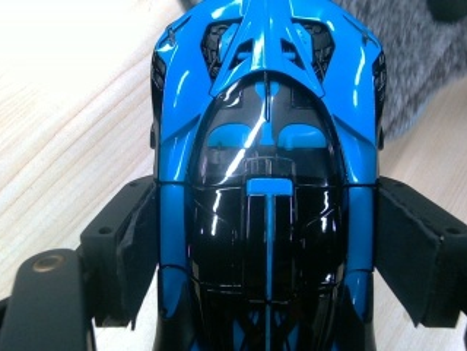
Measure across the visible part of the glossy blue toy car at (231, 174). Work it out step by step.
Actual size ≈ 5.8 cm
Edges: (153, 174), (377, 174)
Apparent size = 377 - 153 = 224 px
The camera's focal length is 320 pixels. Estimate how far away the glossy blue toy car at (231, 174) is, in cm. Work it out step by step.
Depth = focal length * actual size / apparent size = 320 * 5.8 / 224 = 8.3 cm
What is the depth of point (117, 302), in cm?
6.5
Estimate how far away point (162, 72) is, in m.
0.084
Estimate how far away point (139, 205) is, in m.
0.076
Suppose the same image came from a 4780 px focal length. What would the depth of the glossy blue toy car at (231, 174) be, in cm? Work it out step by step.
Depth = focal length * actual size / apparent size = 4780 * 5.8 / 224 = 123.8 cm
